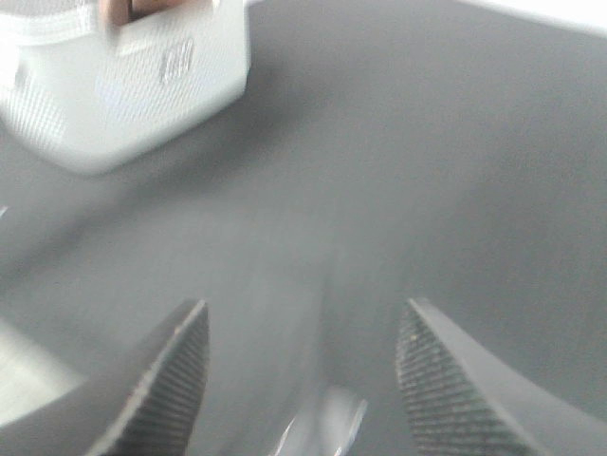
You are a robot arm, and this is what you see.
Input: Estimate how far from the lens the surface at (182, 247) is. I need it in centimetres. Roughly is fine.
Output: 42cm.
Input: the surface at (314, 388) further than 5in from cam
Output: Yes
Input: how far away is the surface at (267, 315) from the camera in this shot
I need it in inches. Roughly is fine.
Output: The surface at (267, 315) sits about 14in away.
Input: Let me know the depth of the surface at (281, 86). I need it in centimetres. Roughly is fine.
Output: I'd estimate 61cm.
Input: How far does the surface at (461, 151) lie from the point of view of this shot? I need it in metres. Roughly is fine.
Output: 0.51m or so.
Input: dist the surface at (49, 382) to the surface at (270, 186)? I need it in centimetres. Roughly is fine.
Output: It comes to 25cm.
